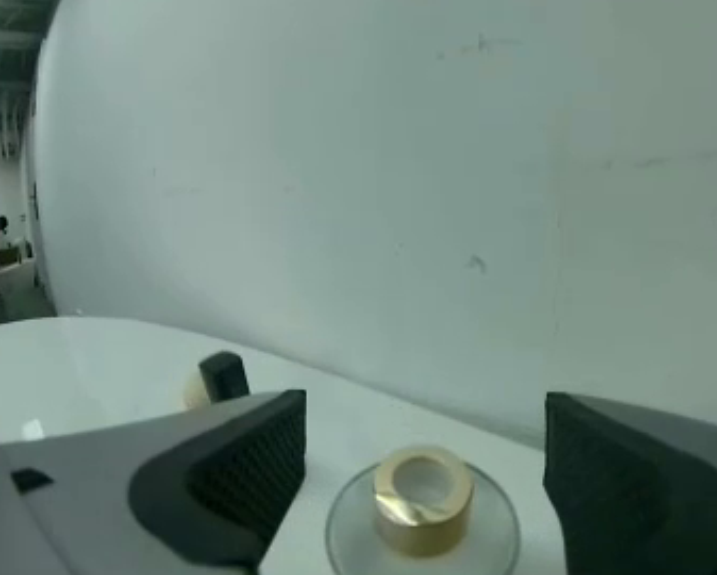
Measured from the camera, the spot at pixel column 258, row 154 is 12 inches away.
The spot at pixel column 479, row 162 lies at roughly 7 inches from the camera.
Measured in 3D, the distance from the spot at pixel column 258, row 154 to the spot at pixel column 479, row 162 is 9 inches.
Out of the spot at pixel column 273, row 329 and the spot at pixel column 484, row 173, closest to the camera is the spot at pixel column 484, row 173.
